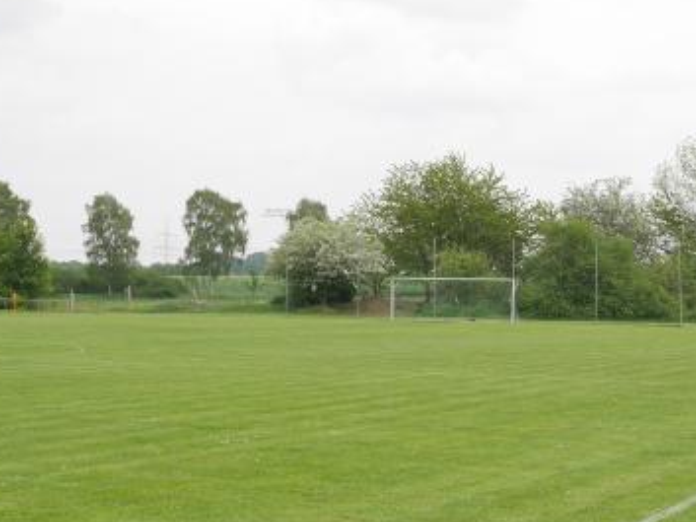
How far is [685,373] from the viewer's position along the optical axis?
27.4 meters

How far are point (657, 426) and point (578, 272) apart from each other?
194 ft

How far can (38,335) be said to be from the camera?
42.1 metres

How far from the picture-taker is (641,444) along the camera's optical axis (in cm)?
1487

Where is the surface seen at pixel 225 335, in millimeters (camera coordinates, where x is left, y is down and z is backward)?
(4582, 2831, -45312)

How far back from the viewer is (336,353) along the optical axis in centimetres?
3412

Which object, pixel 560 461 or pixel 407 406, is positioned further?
pixel 407 406

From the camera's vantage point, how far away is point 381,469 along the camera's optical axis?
1260 cm

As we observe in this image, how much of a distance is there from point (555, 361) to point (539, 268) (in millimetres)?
46314

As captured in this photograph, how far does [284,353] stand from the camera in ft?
111

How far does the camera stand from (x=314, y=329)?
173ft

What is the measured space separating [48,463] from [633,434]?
7627 mm

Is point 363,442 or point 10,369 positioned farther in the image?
point 10,369

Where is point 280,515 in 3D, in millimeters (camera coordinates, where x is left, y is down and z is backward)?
(573, 2174, -10187)

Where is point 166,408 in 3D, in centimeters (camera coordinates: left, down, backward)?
(279, 229, -1862)

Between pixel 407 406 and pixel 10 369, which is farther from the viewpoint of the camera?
pixel 10 369

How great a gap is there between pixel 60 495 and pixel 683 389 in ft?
49.6

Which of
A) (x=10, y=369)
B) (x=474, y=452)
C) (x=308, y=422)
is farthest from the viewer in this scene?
(x=10, y=369)

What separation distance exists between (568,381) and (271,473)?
13.4 m

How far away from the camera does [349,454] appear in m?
13.8

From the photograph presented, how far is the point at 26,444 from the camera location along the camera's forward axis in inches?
572

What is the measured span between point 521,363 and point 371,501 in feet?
65.3

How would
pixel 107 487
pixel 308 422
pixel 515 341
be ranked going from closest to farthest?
pixel 107 487 < pixel 308 422 < pixel 515 341
